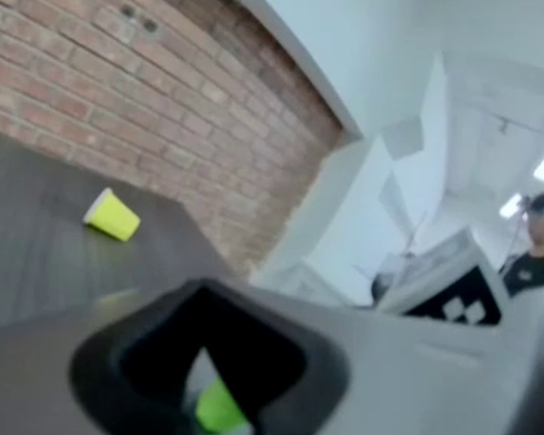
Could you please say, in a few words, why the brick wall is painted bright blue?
It isn't blue; the bricks are reddish-brown.
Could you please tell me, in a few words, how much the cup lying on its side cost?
Sorry, the photo can't show its price.
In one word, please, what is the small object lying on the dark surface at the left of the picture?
Cup
Distance between the yellow cup located at (x=112, y=217) and the point at (x=76, y=289) please
Give it in cm. No need to be exact. Return JSON.
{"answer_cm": 15}
